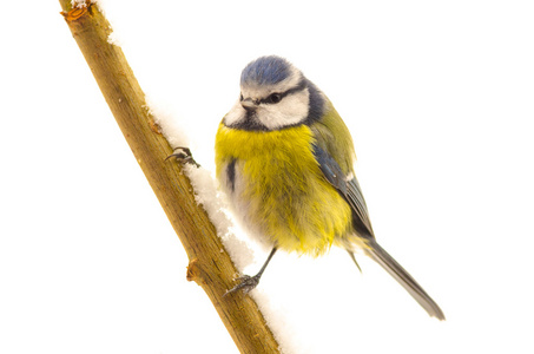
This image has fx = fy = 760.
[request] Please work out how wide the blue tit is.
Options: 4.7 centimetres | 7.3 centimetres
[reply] 4.7 centimetres
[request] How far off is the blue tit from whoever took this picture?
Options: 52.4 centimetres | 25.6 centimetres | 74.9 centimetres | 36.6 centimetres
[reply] 25.6 centimetres
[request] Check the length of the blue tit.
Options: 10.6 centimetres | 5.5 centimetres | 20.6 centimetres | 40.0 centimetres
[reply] 10.6 centimetres
